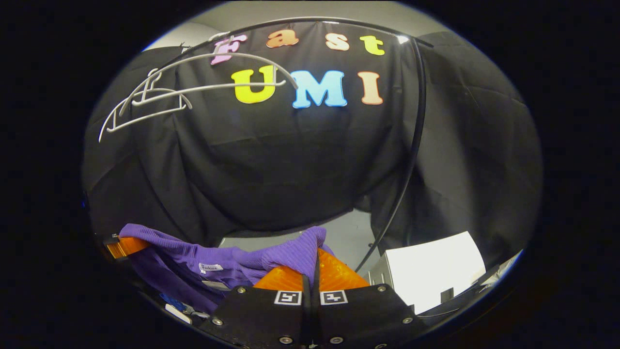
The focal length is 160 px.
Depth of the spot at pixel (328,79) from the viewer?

The spot at pixel (328,79) sits about 82.8 cm away.

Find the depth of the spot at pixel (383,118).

Estimated at 97.5 cm.

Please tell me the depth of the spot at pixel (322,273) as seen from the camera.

About 9.2 cm from the camera.

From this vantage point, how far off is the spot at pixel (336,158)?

The depth is 114.7 cm.

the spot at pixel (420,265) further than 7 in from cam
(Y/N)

Y

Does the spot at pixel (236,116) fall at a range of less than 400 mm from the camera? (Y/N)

N

